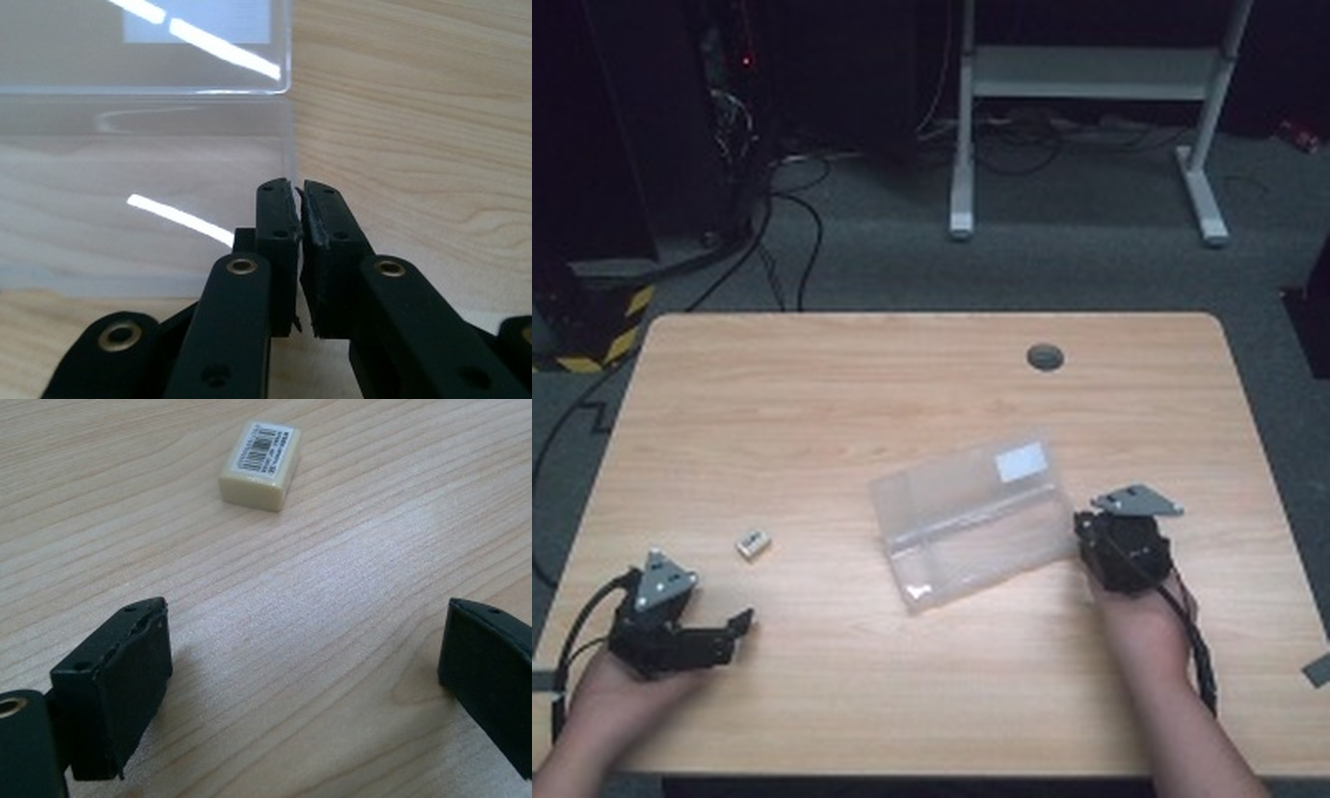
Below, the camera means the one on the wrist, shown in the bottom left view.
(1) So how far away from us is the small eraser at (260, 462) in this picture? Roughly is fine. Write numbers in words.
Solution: thirteen centimetres
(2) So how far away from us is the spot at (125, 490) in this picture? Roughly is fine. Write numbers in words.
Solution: fourteen centimetres
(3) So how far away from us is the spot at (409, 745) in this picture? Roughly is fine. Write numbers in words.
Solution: nine centimetres
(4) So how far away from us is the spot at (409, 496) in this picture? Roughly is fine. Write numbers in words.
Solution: fourteen centimetres
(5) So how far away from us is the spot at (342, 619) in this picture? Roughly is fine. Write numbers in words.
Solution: eleven centimetres
